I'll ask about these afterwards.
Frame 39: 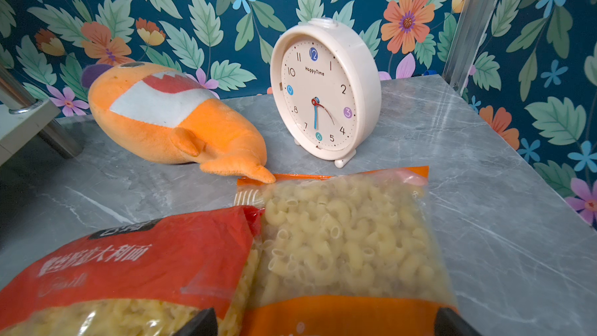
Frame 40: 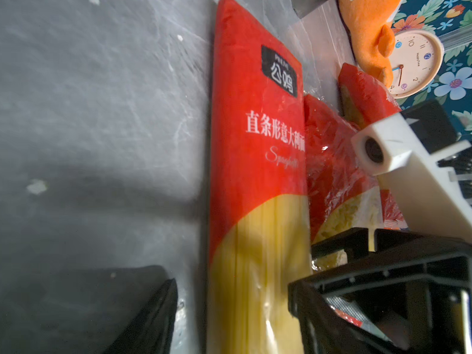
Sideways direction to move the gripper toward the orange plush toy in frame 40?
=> right
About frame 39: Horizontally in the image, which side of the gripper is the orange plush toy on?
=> left
